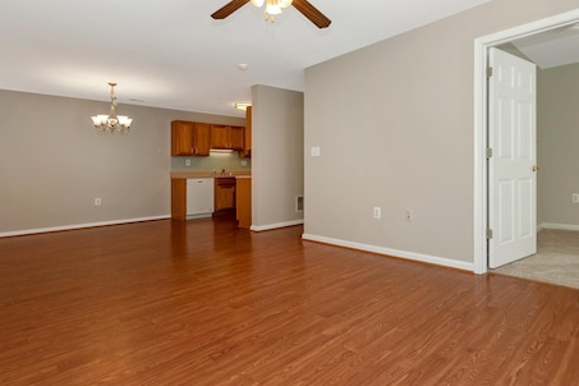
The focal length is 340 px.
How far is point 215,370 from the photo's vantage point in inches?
70.6

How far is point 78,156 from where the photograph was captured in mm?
6573

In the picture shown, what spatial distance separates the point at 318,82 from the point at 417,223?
2.31 m

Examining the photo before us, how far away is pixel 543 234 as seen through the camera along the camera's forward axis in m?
4.68

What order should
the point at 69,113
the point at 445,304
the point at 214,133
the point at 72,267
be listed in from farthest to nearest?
1. the point at 214,133
2. the point at 69,113
3. the point at 72,267
4. the point at 445,304

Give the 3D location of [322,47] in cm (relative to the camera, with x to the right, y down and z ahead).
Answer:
(40, -173, 396)

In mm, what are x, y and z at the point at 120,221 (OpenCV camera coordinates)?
(-3272, 535, 7051)

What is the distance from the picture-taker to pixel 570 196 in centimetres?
493

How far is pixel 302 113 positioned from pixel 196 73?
201 centimetres

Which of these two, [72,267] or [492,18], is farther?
[72,267]

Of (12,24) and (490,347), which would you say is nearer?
(490,347)

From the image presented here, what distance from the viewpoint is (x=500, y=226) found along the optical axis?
320 cm

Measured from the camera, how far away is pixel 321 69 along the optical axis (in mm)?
4550

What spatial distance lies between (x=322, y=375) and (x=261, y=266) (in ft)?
6.53

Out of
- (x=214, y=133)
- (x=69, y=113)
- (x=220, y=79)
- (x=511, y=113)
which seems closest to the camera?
(x=511, y=113)

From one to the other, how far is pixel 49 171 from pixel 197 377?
6017 mm

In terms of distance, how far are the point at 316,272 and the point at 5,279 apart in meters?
2.91

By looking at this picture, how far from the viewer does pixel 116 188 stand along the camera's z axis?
703 cm

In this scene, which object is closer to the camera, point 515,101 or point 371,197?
point 515,101

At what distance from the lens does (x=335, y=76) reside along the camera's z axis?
14.3ft

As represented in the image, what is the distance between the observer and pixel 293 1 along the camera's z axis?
2204 mm

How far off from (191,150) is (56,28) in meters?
4.35

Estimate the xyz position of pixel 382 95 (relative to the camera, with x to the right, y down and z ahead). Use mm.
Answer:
(1077, -1126, 3805)
